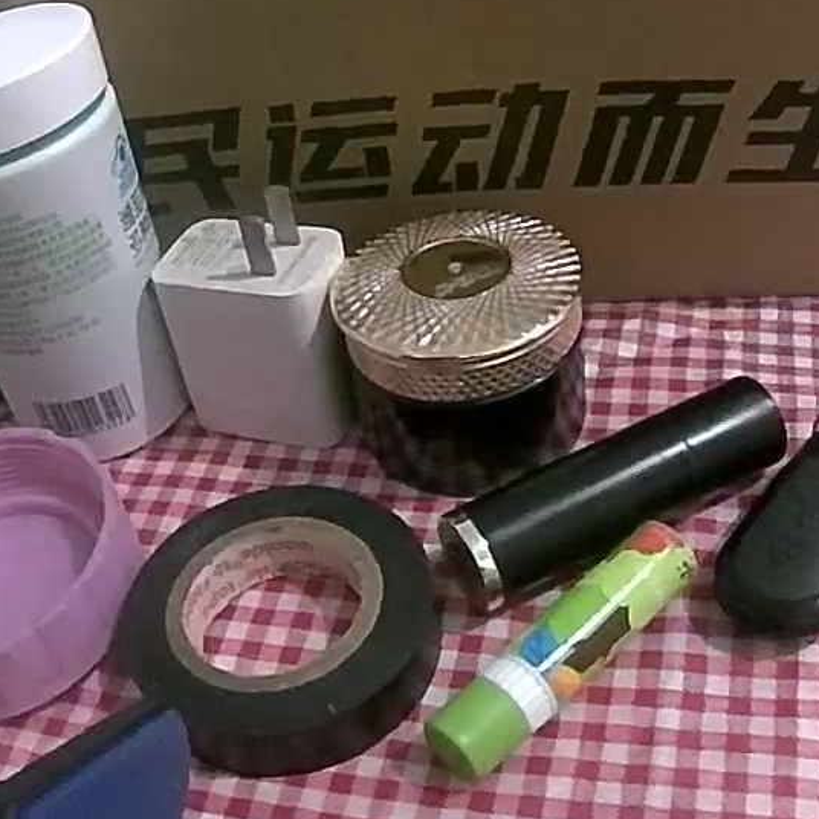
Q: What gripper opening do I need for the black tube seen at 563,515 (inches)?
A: Something like 0.7 inches.
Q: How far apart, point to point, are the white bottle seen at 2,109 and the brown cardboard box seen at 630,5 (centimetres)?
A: Just about 12.3 centimetres.
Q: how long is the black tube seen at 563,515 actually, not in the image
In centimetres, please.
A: Roughly 7.4 centimetres at its longest.
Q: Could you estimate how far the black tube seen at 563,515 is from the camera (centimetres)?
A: Its depth is about 21.4 centimetres.
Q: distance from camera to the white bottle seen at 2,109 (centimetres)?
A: 18.0 centimetres, roughly.
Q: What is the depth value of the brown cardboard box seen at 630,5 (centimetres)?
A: It's roughly 21.6 centimetres from the lens.
